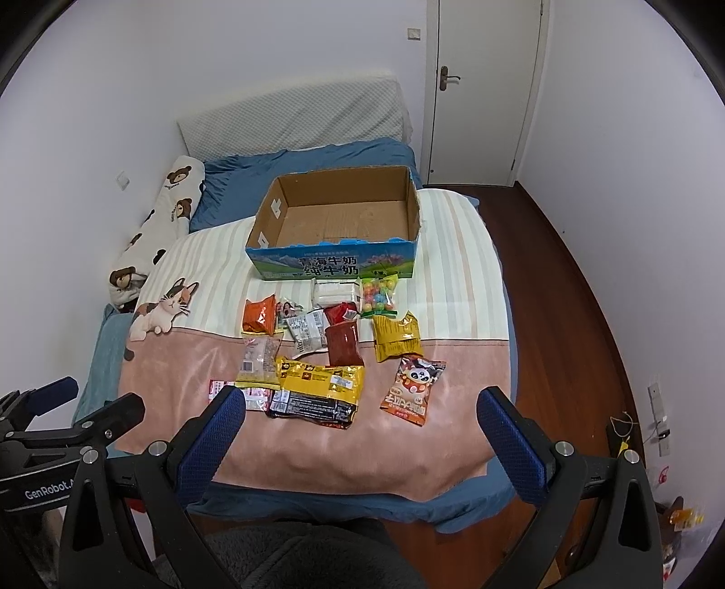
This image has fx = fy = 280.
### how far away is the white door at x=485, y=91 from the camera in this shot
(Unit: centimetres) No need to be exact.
134 centimetres

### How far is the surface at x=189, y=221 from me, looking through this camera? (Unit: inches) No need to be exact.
47 inches

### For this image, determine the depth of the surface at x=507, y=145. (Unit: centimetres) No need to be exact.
169 centimetres

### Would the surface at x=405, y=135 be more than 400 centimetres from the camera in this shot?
no

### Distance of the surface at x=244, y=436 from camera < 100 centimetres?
yes

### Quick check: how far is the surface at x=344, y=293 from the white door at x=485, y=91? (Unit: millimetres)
1873 millimetres

